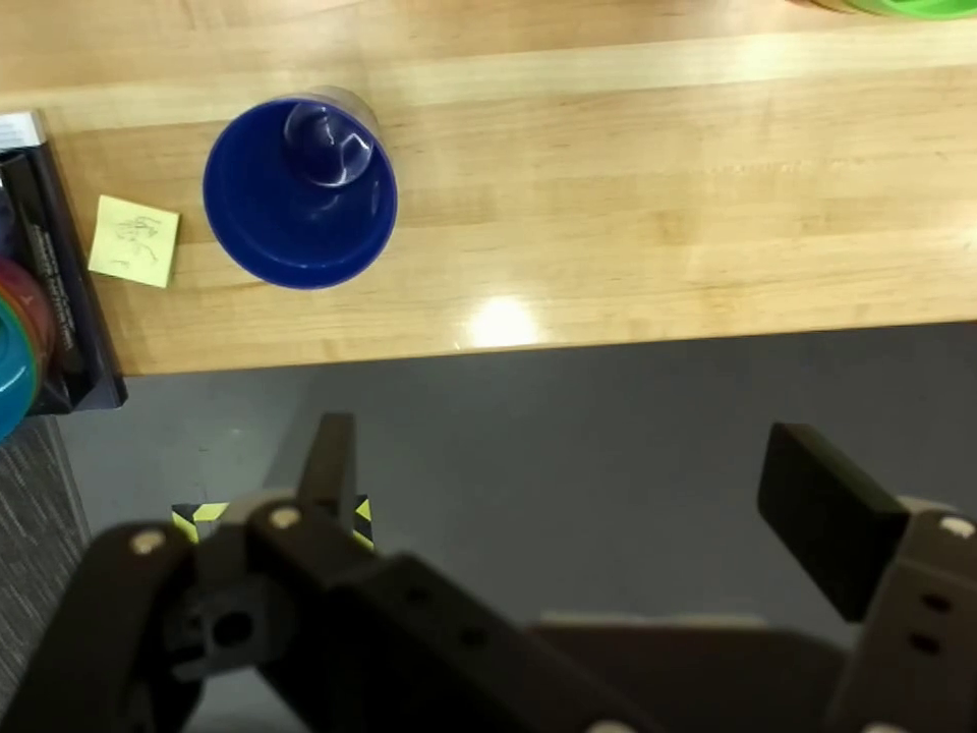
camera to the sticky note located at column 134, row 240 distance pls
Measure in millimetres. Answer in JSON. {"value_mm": 493}
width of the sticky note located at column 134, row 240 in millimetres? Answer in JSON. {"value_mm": 52}
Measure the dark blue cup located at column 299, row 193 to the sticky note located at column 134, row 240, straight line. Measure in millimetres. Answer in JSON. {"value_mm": 123}
